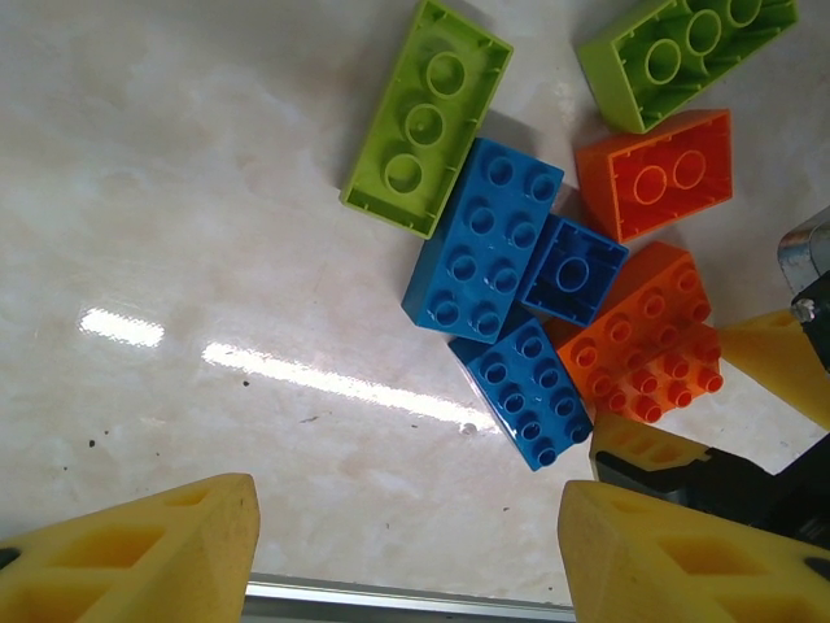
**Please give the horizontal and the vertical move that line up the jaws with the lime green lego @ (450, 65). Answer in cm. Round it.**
Right by 1 cm; up by 7 cm.

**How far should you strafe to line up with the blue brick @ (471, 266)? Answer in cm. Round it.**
Right by 2 cm.

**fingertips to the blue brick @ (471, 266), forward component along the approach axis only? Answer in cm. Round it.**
9 cm.

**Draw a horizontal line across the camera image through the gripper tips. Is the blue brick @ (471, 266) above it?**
Yes.

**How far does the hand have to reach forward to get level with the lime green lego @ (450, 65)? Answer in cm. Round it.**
10 cm.

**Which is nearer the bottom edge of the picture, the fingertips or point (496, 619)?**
Point (496, 619).

